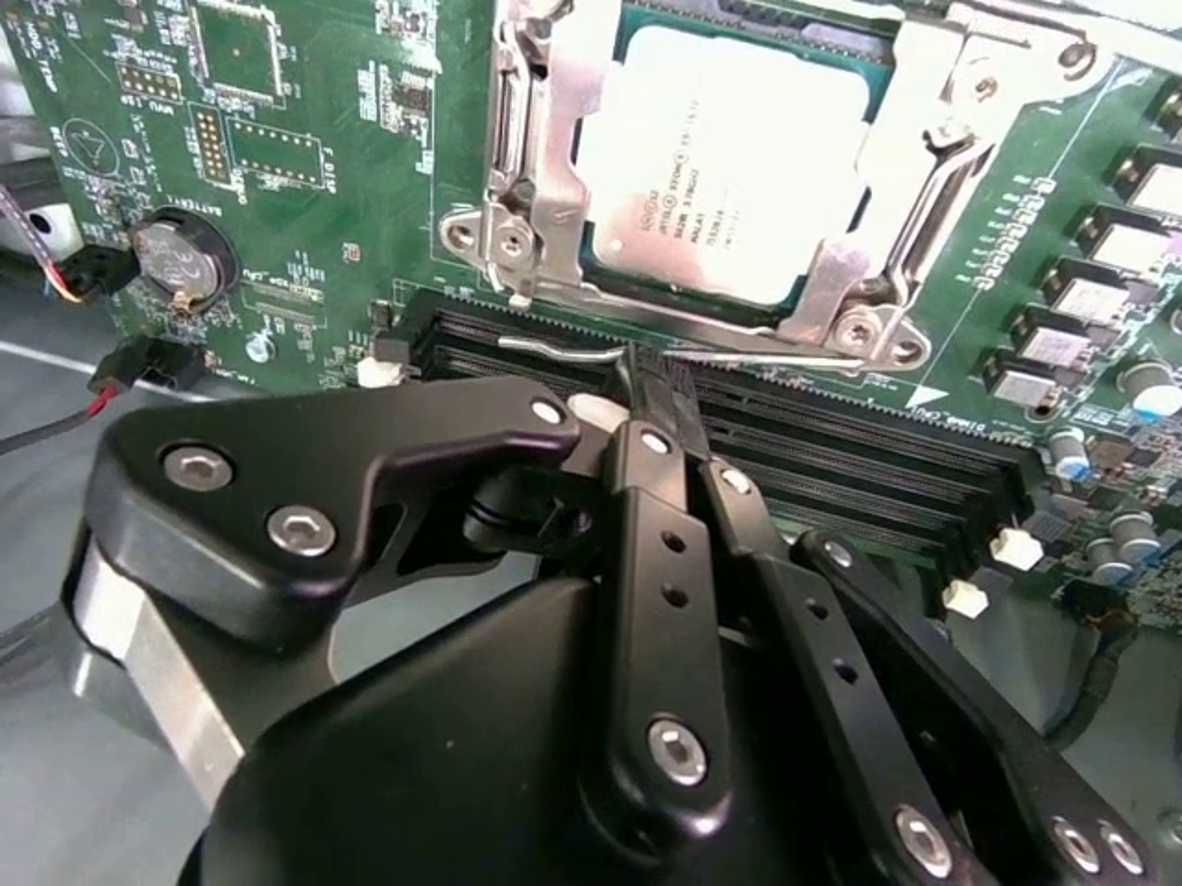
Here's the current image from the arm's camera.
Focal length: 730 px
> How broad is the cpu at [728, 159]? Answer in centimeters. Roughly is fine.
~5 centimeters
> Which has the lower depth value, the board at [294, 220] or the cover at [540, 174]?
The cover
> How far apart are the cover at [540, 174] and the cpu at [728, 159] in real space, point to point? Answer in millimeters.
~34 millimeters
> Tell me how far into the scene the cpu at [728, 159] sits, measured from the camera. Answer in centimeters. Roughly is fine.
~12 centimeters
